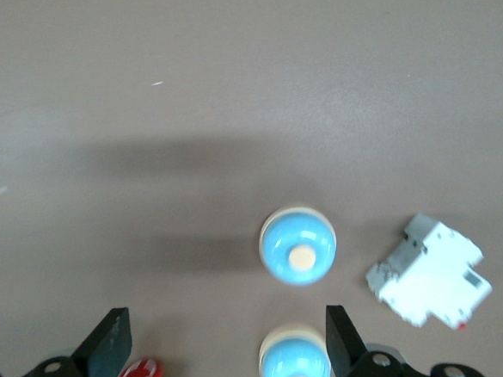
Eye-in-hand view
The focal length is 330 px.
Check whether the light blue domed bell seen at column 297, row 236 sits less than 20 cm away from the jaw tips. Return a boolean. true
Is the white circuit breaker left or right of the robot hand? right
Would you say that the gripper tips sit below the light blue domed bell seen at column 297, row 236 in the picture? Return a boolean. true
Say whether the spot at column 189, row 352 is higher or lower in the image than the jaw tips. lower
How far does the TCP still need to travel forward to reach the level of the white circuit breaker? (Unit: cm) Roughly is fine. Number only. 9
